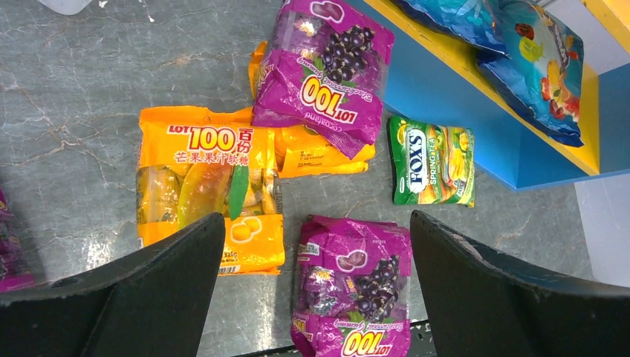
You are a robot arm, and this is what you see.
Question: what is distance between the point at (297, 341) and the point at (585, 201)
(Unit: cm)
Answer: 75.0cm.

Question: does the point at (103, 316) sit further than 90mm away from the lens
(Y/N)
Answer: N.

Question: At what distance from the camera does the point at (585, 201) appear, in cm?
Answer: 72.7cm.

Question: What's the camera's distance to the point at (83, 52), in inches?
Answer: 13.0in.

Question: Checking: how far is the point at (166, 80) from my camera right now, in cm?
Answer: 36.4cm.

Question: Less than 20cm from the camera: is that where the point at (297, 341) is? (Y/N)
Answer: N.

